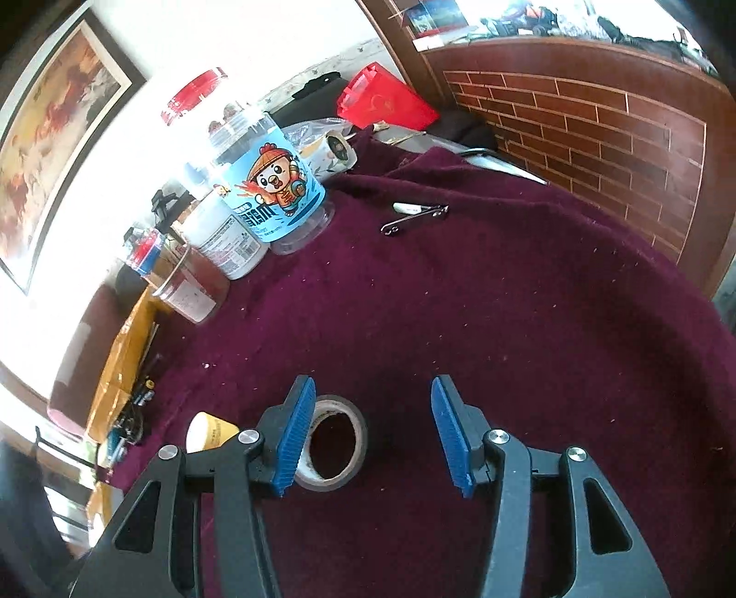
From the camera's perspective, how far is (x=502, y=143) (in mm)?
812

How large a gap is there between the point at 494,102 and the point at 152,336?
1.142 m

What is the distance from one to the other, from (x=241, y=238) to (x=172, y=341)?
0.707 ft

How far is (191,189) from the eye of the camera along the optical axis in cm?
35.8

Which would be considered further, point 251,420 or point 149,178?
point 149,178

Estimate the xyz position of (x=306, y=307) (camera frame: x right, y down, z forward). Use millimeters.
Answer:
(-57, -3, 249)

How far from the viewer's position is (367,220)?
0.271 meters

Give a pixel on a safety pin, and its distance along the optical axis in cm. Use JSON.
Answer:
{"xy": [411, 220], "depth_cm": 24.1}

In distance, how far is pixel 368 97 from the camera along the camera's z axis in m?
0.762

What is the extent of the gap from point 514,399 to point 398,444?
6.8cm

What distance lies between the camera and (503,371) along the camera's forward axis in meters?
0.140

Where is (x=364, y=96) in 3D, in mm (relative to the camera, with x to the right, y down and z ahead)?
(-19, -729, 758)

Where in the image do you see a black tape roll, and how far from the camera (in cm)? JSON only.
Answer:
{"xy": [331, 444], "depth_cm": 16.4}

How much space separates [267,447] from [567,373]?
0.143 meters

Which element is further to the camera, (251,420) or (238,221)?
(238,221)

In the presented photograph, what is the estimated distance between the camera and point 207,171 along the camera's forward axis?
243 millimetres

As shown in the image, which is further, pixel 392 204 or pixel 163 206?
pixel 163 206

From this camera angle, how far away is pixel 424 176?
246 millimetres

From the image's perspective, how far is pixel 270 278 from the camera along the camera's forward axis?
0.312 meters
